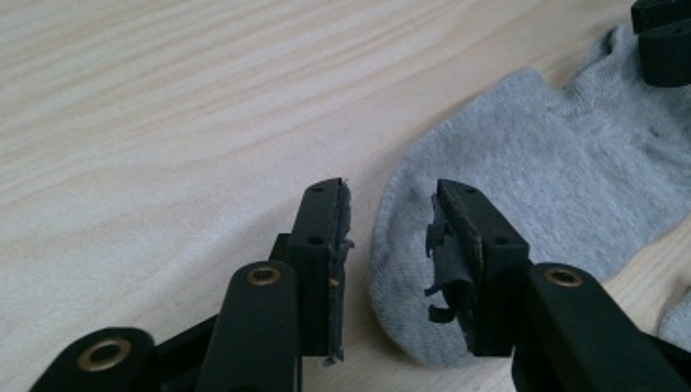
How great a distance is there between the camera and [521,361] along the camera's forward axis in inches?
2.69

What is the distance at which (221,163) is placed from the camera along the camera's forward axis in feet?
0.427

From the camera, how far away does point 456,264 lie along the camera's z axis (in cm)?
8.0

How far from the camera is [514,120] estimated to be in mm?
146

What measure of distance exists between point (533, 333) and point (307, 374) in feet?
0.206

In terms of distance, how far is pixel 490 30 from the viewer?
0.589ft

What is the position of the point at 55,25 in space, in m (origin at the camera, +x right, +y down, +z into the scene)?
(-0.101, -0.060, 0.143)

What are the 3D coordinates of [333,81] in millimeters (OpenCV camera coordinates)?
(-4, -43, 152)

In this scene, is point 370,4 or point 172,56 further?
point 370,4

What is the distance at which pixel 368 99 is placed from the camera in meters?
0.151

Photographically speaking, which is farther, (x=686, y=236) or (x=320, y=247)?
(x=686, y=236)

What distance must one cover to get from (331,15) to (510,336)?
143mm

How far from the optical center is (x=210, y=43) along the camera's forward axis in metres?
0.151

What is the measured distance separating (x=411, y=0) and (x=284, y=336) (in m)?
0.168

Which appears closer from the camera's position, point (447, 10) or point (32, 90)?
point (32, 90)

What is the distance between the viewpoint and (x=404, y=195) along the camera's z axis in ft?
0.388

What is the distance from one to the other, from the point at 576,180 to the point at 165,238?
137mm

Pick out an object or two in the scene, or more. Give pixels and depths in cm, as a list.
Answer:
- sock (559, 174): 14.1 cm
